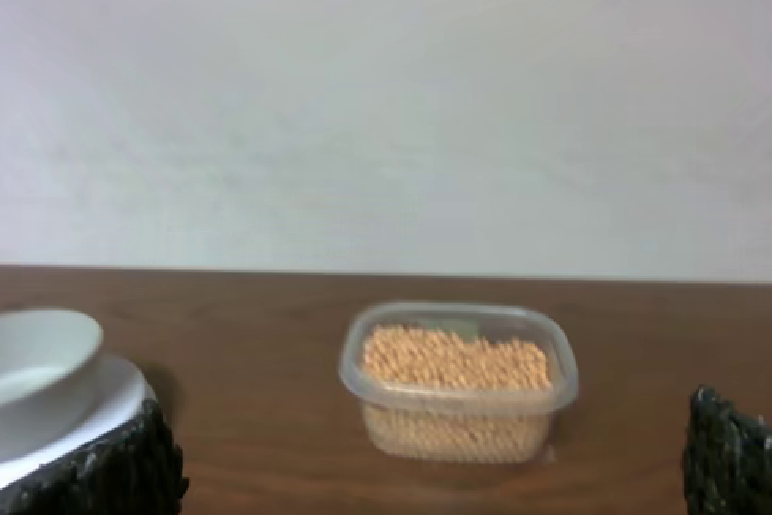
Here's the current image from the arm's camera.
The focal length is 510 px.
Operator: what's the side-to-side gap from the fingers to the bowl at (8, 376)
Robot: 299 millimetres to the left or so.
Operator: the depth at the bowl at (8, 376)?
Robot: It's 367 millimetres away.
